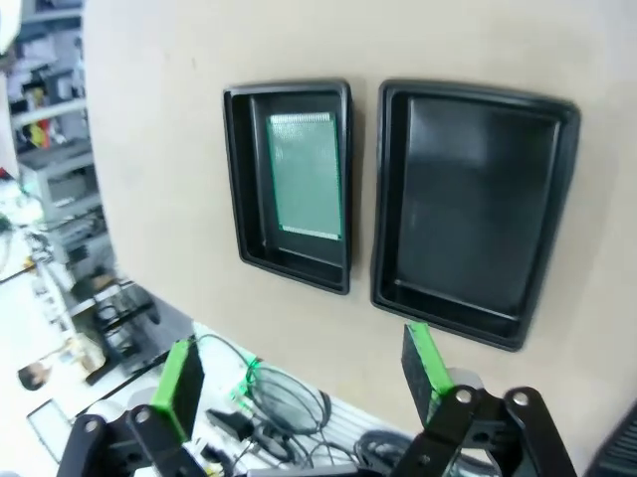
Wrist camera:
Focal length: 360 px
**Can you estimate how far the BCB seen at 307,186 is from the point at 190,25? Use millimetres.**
244

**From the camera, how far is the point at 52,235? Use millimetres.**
1692

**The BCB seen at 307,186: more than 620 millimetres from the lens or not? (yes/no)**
No

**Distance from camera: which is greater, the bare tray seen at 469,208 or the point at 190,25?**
point at 190,25

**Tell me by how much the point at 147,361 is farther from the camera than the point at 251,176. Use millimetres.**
2774

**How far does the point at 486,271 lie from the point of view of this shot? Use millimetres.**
269

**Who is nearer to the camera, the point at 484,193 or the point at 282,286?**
point at 484,193

